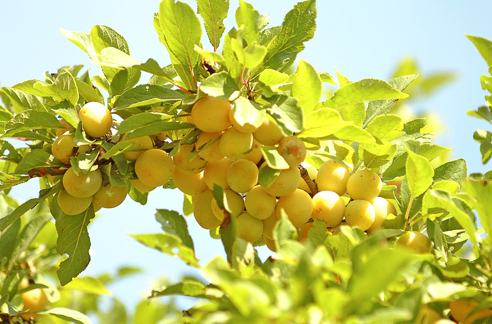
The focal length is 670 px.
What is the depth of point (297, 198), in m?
0.408
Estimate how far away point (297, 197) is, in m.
0.409
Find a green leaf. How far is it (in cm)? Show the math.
Position in the image: (72, 240)
Edge pixels: (57, 195), (71, 279)
Span in the image = √((71 − 57)² + (279 − 195)²) = 85 px
Physical span ≈ 5.8 cm
Distance from the camera = focal length × physical span ÷ span in the image = 670 × 5.8 ÷ 85 = 45.7 cm
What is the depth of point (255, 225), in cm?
41.0
